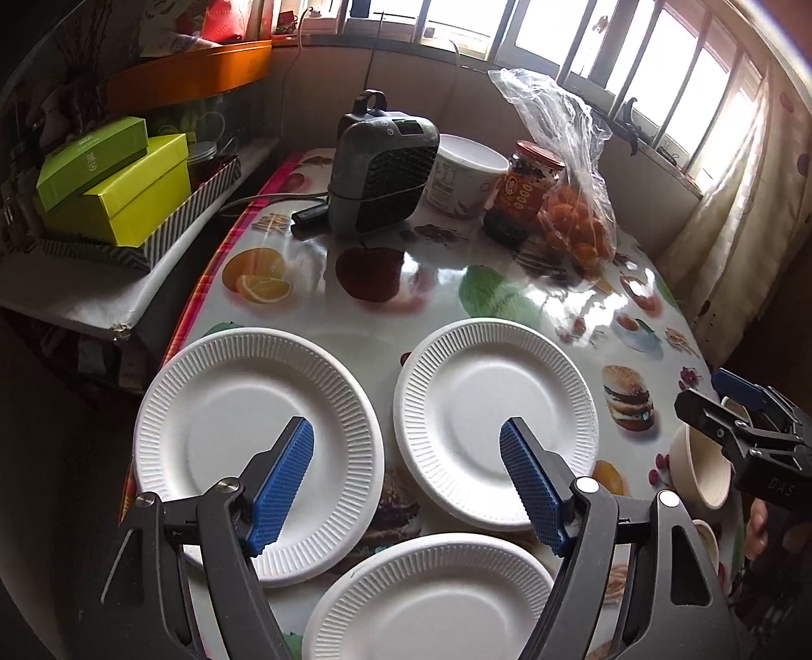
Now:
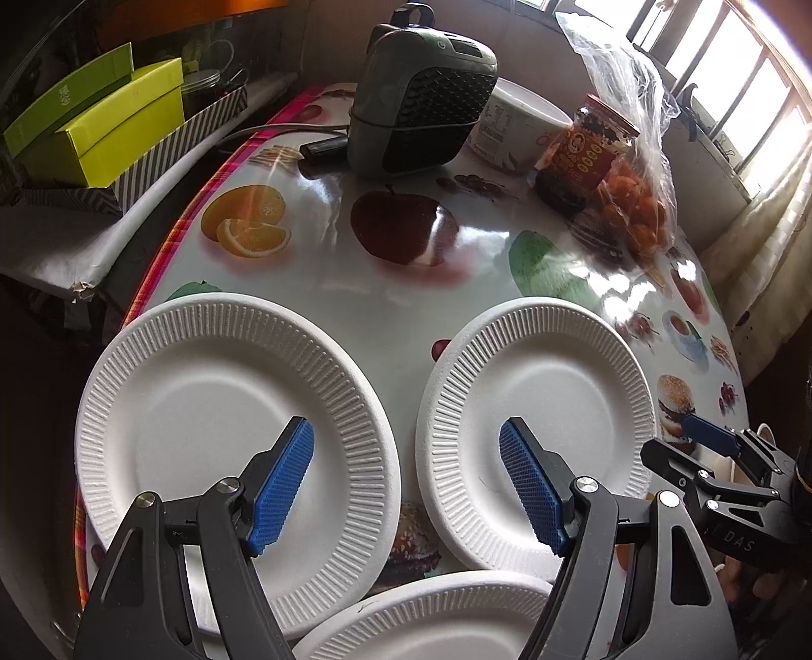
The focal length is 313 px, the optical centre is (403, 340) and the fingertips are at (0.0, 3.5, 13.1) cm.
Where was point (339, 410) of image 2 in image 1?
[340, 404]
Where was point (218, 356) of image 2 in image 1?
[250, 371]
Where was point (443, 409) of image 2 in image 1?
[411, 398]
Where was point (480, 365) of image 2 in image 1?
[435, 366]
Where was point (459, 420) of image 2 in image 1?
[423, 406]
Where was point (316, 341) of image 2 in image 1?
[320, 356]
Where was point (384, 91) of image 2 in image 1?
[352, 173]
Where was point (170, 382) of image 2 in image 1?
[213, 392]
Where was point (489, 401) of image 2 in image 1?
[446, 391]
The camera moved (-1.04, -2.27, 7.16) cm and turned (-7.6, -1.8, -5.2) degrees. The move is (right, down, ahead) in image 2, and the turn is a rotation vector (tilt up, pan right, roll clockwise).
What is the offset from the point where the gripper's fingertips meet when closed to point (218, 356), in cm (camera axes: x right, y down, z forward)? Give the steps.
Match in image 1: (250, 371)
Lens distortion: too large to triangulate
Depth ≈ 13.6 cm
Right of the camera ≈ -9.2 cm
Down from the camera ≈ 0.8 cm
Offset = (right, down, depth) - fingertips = (-9.2, 0.8, 13.6) - (0.0, 3.5, 13.1) = (-9.2, -2.7, 0.5) cm
Between the fingers? no
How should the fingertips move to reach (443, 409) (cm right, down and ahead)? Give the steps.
Match in image 1: (411, 398)
Lens distortion: small
Without the rotation = (411, 398) rotated by (7.6, 1.8, 5.2) degrees = (417, 357)
Disparity in y = 357 - 409 = -52 px
Pixels from centre = 357 - 340 = 17 px
Depth = (focal length * move down - pixels from centre * move ahead) / disparity = (313 * (-2.27) - 17 * 7.16) / (-52) = (-710.51 - 121.72) / (-52) = -832.23 / (-52) = 16.0 cm
Right of the camera = (x - centre x) * depth / focal length = (443 - 403) * 16.0 / 313 = 2.0 cm
Down from the camera = (y - centre y) * depth / focal length = (409 - 340) * 16.0 / 313 = 3.5 cm
Offset = (right, down, depth) - fingertips = (2.0, 3.5, 16.0) - (0.0, 3.5, 13.1) = (2.0, 0.0, 2.9) cm
Between the fingers? no
